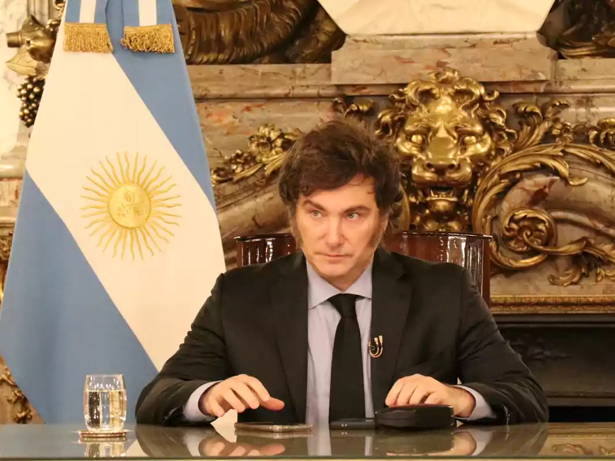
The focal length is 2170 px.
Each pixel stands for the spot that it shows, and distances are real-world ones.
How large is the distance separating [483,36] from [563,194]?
66cm

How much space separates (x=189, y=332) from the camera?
4.68m

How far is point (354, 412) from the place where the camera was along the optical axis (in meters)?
4.38

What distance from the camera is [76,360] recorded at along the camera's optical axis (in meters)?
6.53

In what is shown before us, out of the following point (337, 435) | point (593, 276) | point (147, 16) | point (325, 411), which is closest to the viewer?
point (337, 435)

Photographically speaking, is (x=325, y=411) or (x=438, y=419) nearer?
(x=438, y=419)

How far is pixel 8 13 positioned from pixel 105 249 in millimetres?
2204

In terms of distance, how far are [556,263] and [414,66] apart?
35.2 inches

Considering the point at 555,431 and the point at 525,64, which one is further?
the point at 525,64

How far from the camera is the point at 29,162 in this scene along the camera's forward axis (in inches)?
257

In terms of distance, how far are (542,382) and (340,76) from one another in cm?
137

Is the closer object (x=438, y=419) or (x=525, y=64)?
(x=438, y=419)

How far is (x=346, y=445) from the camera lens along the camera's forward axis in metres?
3.09

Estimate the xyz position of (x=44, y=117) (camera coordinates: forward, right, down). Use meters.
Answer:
(6.60, -0.80, -0.34)

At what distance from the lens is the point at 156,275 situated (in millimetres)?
6606

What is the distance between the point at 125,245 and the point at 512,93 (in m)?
2.02

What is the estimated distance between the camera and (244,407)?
12.7 ft

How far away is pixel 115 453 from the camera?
300 cm

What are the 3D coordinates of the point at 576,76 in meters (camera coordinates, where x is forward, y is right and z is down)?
(8.02, 0.99, -0.57)

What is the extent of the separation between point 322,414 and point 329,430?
81cm

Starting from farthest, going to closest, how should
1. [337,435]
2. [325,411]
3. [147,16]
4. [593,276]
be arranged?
[593,276], [147,16], [325,411], [337,435]

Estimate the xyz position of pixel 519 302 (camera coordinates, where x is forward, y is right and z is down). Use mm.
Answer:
(7898, 771, 263)

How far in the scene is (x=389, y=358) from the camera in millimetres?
4473
